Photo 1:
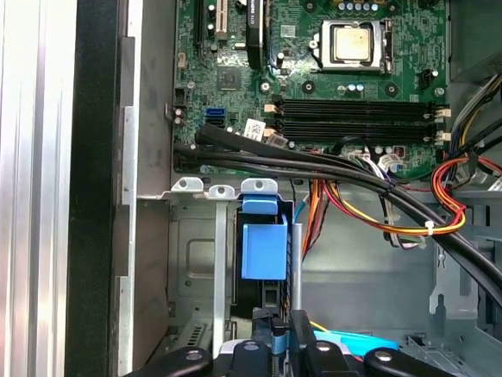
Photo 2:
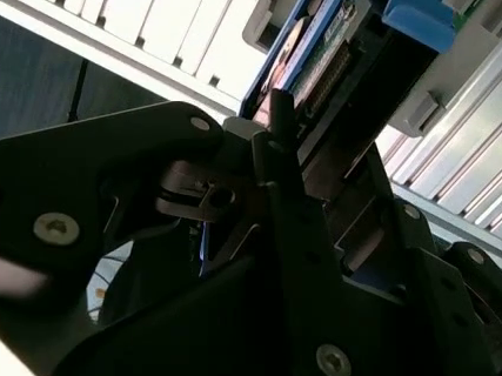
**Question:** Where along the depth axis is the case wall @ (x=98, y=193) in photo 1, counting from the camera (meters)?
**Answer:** 0.148

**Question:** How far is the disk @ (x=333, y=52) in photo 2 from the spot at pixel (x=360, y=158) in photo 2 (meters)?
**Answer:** 0.034

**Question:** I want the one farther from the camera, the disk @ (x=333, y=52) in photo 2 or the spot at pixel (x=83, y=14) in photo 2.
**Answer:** spot at pixel (x=83, y=14) in photo 2

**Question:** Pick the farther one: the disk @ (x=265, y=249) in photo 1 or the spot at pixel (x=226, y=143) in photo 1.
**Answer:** spot at pixel (x=226, y=143) in photo 1

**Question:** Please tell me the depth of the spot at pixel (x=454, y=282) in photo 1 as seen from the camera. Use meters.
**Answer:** 0.259

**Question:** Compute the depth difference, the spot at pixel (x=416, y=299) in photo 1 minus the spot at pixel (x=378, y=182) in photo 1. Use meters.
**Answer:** 0.075

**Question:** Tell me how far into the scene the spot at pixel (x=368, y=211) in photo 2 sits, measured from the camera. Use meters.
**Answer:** 0.127

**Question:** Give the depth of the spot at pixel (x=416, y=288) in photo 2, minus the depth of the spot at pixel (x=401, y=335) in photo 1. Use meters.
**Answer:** -0.225

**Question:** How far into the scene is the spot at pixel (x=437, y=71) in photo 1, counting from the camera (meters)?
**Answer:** 0.309

